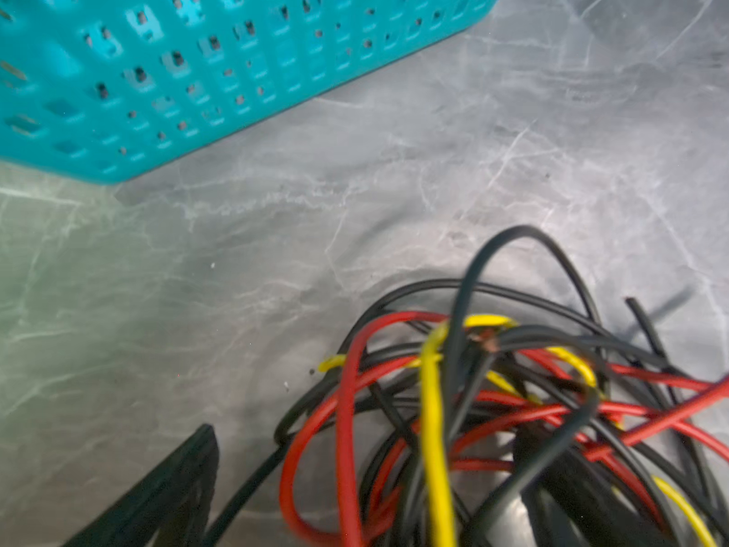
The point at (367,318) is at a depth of 111 mm.
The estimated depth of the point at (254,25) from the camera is 85 mm.
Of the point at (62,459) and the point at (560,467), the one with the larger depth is the point at (62,459).
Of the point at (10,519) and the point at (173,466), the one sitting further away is the point at (10,519).
